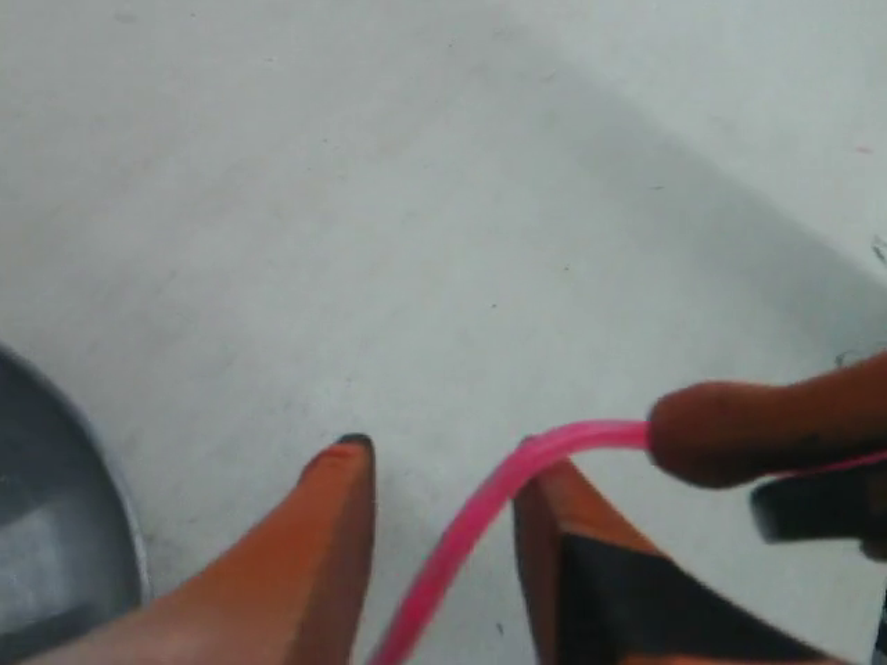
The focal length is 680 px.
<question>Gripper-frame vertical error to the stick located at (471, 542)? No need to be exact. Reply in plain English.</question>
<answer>It's 4 inches down in the gripper's frame.</answer>
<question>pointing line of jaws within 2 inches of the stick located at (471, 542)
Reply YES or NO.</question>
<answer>NO</answer>
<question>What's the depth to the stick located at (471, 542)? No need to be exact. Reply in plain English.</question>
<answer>Around 10 inches.</answer>
